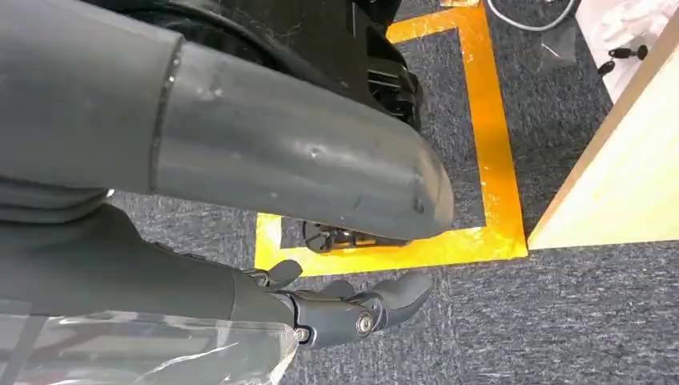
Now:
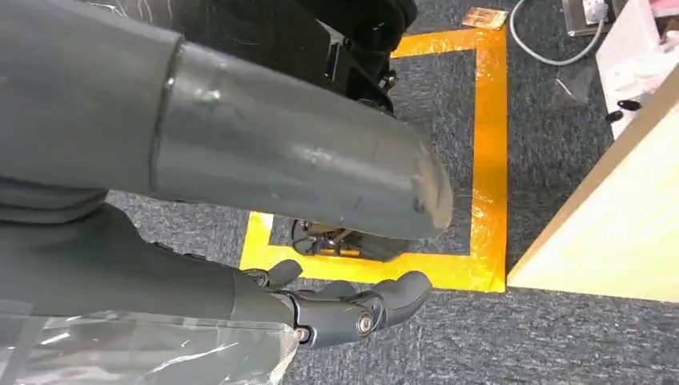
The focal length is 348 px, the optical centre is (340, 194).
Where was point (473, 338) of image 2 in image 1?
[504, 307]
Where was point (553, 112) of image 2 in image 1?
[544, 75]
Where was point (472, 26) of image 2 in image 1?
[449, 6]
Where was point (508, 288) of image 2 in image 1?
[530, 251]
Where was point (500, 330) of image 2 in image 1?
[530, 294]
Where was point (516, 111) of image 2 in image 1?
[507, 80]
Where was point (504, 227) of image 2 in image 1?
[516, 193]
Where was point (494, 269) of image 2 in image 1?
[513, 236]
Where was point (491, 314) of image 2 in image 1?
[518, 280]
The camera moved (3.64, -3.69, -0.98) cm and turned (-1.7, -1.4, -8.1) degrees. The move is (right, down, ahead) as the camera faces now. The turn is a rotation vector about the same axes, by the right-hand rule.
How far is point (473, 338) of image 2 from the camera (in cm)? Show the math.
Same point in image 1: (504, 307)
Lens distortion: small
Corrected for the turn = (504, 307) rotated by (1.7, 1.4, 8.1) degrees = (496, 319)
Disparity in x = 496 - 473 = 23 px
Pixels from centre = 496 - 340 = 156 px
Depth = (focal length * move right - pixels from centre * move ahead) / disparity = (348 * 3.64 - 156 * (-0.98)) / 23 = (1266.72 - (-152.88)) / 23 = 1419.6 / 23 = 61.7 cm
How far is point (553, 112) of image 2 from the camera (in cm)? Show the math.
Same point in image 1: (544, 75)
Lens distortion: small
Corrected for the turn = (544, 75) rotated by (1.7, 1.4, 8.1) degrees = (574, 93)
Disparity in x = 574 - 553 = 21 px
Pixels from centre = 574 - 340 = 234 px
Depth = (focal length * move right - pixels from centre * move ahead) / disparity = (348 * 3.64 - 234 * (-0.98)) / 21 = (1266.72 - (-229.32)) / 21 = 1496.04 / 21 = 71.2 cm
